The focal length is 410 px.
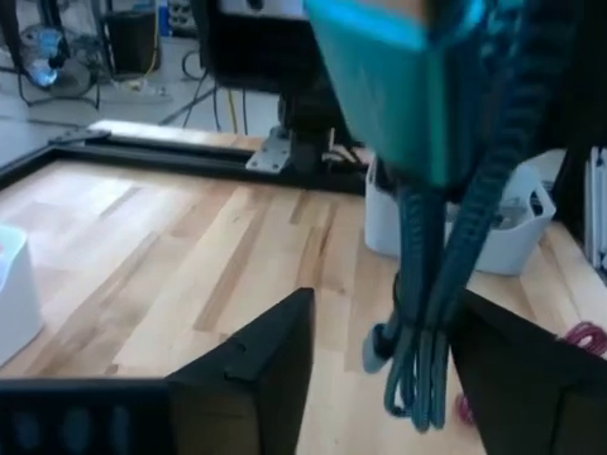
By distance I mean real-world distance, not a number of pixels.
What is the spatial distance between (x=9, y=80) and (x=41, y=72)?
393 mm

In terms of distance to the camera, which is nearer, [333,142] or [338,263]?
[338,263]

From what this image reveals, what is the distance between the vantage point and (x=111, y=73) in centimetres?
377.1

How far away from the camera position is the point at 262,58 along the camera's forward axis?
0.502 feet

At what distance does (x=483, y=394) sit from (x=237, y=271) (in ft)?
1.18

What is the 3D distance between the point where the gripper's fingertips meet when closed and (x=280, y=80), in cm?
9.5

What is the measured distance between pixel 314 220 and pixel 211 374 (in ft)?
1.49

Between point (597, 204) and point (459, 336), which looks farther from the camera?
point (597, 204)

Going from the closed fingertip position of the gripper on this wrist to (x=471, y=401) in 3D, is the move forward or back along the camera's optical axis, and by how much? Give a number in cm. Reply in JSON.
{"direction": "back", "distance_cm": 2.1}

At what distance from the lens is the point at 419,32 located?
4.9 cm

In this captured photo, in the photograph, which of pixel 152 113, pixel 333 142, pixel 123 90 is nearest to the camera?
pixel 333 142

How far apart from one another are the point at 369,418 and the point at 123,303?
0.24 metres

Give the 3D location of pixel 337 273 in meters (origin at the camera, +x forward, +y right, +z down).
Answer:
(0.426, 0.036, 0.048)

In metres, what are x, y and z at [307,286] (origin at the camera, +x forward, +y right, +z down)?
(0.408, 0.005, 0.058)

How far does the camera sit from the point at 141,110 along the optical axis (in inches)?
132.50

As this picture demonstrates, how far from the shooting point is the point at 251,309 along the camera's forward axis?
37.8 cm

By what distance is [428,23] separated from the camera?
0.159 feet

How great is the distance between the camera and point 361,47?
54 millimetres

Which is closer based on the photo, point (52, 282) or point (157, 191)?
point (52, 282)

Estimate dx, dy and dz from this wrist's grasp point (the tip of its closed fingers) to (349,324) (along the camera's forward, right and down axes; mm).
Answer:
(257, 21, 67)

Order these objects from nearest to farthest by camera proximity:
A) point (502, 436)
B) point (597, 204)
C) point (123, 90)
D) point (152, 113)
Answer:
point (502, 436), point (597, 204), point (152, 113), point (123, 90)

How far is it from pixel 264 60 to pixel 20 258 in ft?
0.86

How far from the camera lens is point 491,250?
16.34 inches

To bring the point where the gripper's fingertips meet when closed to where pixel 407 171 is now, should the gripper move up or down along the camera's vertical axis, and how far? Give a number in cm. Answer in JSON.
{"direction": "up", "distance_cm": 2.9}

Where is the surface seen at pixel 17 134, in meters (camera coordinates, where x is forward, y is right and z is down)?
(2.836, -1.847, -0.602)

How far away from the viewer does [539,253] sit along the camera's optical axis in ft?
1.55

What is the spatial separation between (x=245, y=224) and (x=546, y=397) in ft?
1.50
